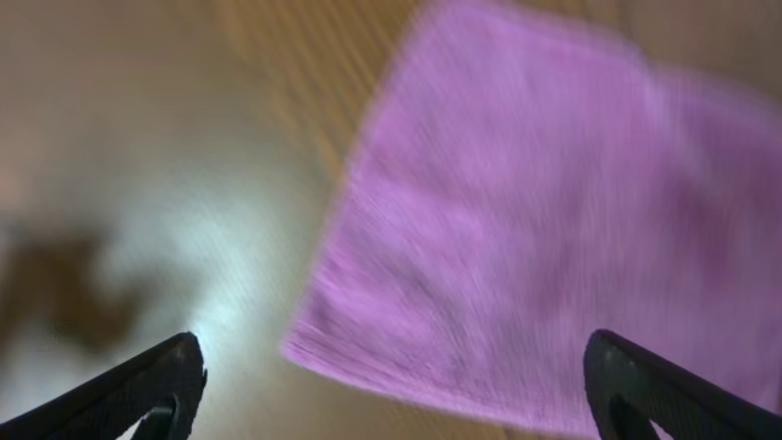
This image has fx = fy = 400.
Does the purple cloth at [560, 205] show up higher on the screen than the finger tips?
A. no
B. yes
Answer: B
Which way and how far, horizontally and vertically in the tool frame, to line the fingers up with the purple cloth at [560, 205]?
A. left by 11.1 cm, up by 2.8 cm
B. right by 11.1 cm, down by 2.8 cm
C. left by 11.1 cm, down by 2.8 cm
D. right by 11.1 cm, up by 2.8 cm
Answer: B
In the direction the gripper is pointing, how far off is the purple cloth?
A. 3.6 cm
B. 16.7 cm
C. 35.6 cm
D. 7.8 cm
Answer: B
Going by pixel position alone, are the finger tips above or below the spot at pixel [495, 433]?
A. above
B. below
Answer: A
